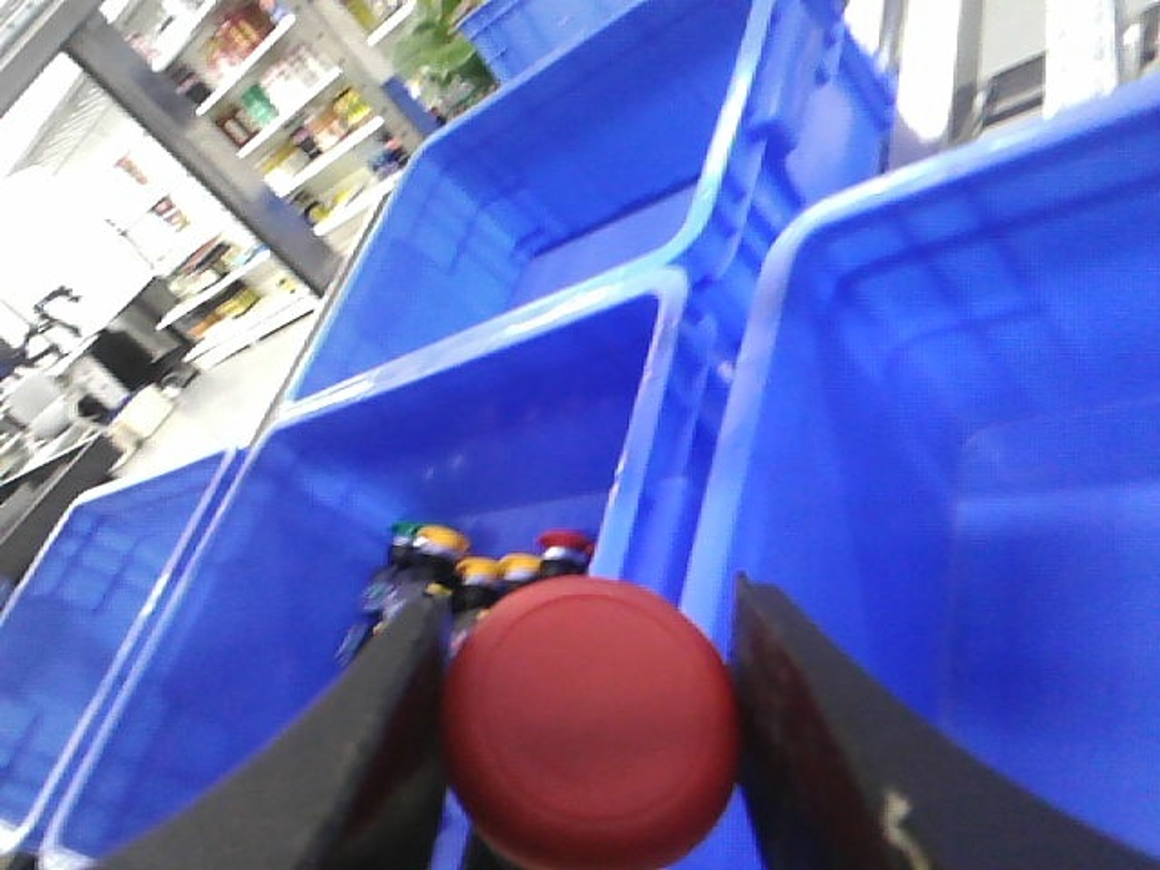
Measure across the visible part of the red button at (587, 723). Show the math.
True size: about 3.5 cm
Endpoints: (443, 723), (736, 723)
Size in pixels = 736 - 443 = 293 px
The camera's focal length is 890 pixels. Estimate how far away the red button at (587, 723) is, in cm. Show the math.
Depth = focal length * true size / size in pixels = 890 * 3.5 / 293 = 10.6 cm
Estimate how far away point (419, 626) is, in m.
0.102
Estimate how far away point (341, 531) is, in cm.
72.3
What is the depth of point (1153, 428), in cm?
39.5
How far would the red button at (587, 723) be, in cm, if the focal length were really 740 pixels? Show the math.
Depth = focal length * true size / size in pixels = 740 * 3.5 / 293 = 8.8 cm
